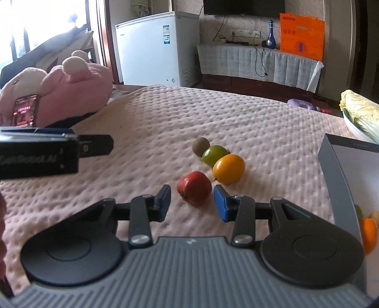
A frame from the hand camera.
Query: Does a 0.6 inches opening suffice to grasp the red fruit at <194, 187> across its width?
Result: no
Query: what depth is the red fruit at <194, 187> at
(in inches) Digits only.
Result: 6.7
Query: camera to the bed at <166, 123> distance pls
(in inches) Digits only.
Result: 12.7
